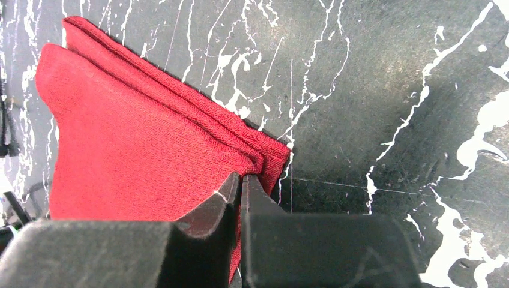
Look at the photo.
The gripper must shift which way to line up with the red cloth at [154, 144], left or right?
Answer: The answer is left.
Distance from the jaw tips to the red cloth along the approach axis?
Answer: 5 cm forward.
